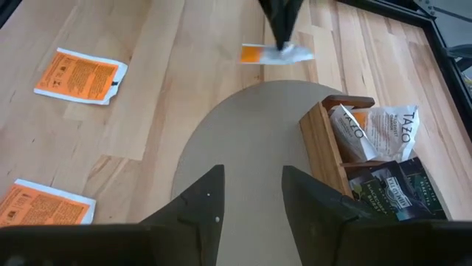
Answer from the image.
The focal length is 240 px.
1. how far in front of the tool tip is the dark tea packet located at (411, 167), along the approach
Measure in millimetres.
About 125 mm along the axis.
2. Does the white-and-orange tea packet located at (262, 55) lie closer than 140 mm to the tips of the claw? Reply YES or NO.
NO
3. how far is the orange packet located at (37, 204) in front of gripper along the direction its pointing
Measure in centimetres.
The orange packet located at (37, 204): 8.2 cm.
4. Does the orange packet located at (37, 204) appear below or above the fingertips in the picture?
In the picture, the orange packet located at (37, 204) is below the fingertips.
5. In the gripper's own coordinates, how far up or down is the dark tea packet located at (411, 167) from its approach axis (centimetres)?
The gripper should go 6.4 cm down.
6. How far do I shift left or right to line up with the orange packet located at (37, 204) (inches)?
Something like 7.4 in to the left.
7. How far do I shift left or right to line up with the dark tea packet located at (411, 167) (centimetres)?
Close to 17.5 cm to the right.
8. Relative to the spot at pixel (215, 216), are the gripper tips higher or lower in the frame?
In the frame, the gripper tips appear higher than the spot at pixel (215, 216).
